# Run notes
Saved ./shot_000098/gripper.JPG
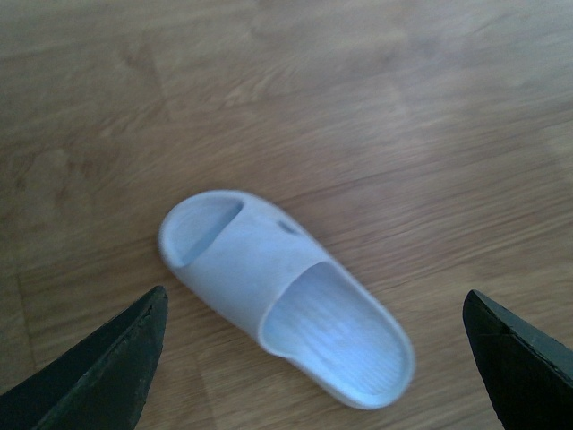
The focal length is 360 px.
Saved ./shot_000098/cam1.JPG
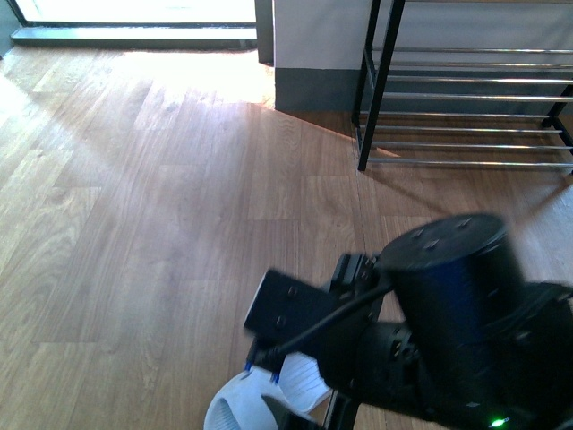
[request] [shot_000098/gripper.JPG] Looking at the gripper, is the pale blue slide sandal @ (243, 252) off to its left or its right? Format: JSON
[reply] {"estimate": "left"}
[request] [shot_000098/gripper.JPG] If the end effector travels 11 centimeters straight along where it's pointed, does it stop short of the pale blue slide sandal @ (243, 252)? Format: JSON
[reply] {"estimate": true}
